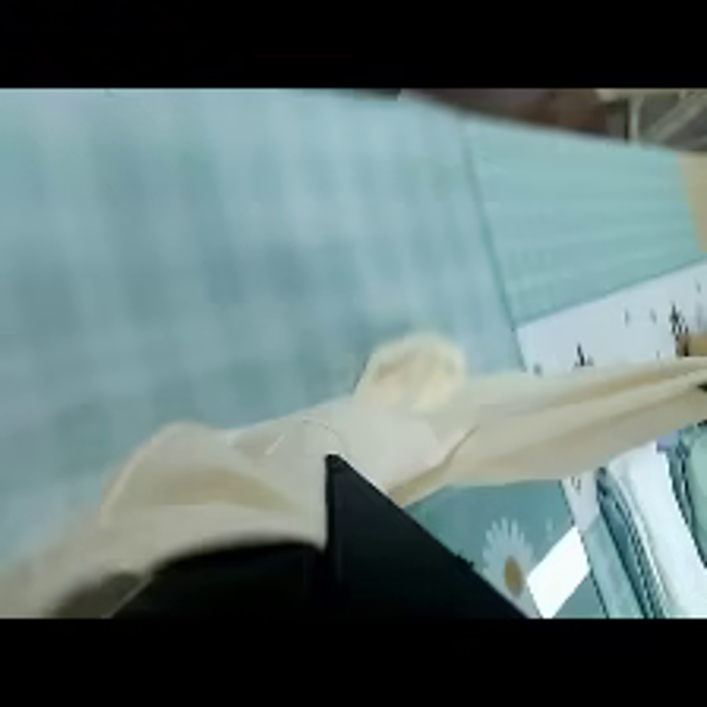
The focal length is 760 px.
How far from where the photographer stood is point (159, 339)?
50.1 cm

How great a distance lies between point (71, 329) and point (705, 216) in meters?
1.446

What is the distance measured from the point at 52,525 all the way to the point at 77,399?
0.077 meters

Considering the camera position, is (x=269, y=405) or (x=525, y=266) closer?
(x=269, y=405)

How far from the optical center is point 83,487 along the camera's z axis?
0.439 m

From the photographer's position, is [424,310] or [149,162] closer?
[149,162]

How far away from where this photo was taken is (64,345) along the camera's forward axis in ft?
1.472

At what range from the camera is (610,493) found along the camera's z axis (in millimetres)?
1014

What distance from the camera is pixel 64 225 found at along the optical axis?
0.454 meters

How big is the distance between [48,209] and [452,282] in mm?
457

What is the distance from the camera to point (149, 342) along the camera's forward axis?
19.61 inches

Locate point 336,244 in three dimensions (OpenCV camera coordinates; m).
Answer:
(0.006, -0.106, 0.665)

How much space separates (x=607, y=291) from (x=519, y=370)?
0.326 m

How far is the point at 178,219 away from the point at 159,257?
0.037 m

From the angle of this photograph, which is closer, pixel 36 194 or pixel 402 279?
pixel 36 194

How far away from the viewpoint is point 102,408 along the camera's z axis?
459 millimetres

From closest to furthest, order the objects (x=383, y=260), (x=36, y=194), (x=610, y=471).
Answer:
1. (x=36, y=194)
2. (x=383, y=260)
3. (x=610, y=471)

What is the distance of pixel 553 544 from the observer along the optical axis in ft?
2.796

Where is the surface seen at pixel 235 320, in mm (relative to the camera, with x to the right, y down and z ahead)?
(-69, -33, 556)

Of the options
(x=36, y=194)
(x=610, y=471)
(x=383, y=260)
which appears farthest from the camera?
(x=610, y=471)

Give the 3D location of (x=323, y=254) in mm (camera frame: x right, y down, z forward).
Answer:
(-5, -96, 650)

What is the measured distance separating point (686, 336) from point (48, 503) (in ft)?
3.871

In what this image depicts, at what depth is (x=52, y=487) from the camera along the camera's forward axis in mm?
427
